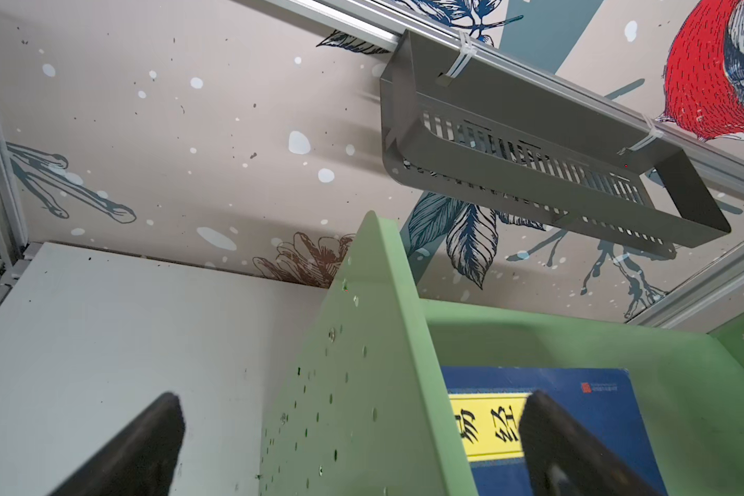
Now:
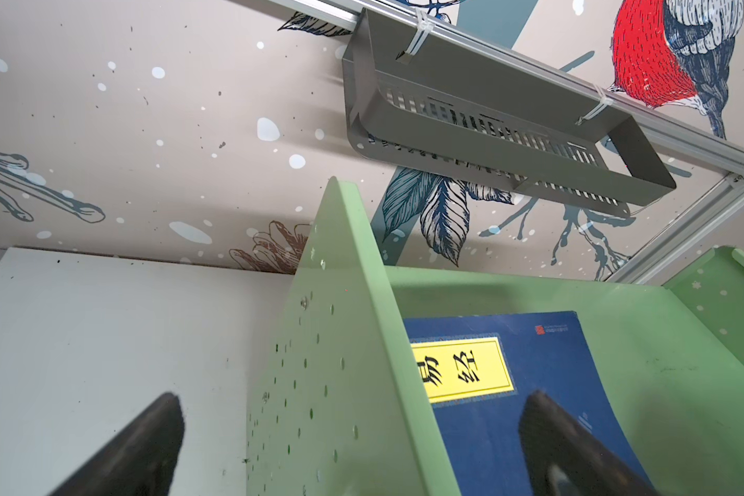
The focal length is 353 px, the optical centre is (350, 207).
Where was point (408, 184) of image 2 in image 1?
[437, 203]
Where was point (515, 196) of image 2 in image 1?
[549, 225]
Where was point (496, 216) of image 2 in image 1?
[526, 241]
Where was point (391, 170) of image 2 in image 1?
[422, 191]
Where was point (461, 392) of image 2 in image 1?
[498, 452]
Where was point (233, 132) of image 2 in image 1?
[265, 144]
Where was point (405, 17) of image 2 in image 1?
[448, 40]
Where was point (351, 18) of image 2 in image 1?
[391, 38]
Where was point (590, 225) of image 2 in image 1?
[626, 256]
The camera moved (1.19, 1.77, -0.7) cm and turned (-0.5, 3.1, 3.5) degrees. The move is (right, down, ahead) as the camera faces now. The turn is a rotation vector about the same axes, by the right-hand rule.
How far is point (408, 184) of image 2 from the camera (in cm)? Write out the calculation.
Same point in image 1: (437, 203)
Lens distortion: small
Without the rotation = (437, 203) rotated by (0.5, -3.1, -3.5) degrees = (417, 195)
Shift in y = 195 - 184 = 11 px
Pixels from centre = 195 - 207 = -12 px
Depth = (focal length * move down - pixels from centre * move ahead) / shift = (353 * 1.77 - (-12) * (-0.7)) / 11 = (624.81 - 8.4) / 11 = 616.41 / 11 = 56.0 cm
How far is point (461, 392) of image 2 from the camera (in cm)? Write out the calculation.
Same point in image 1: (498, 452)
Lens distortion: small, but non-square pixels can throw off triangulation
Estimated depth ≈ 20.6 cm
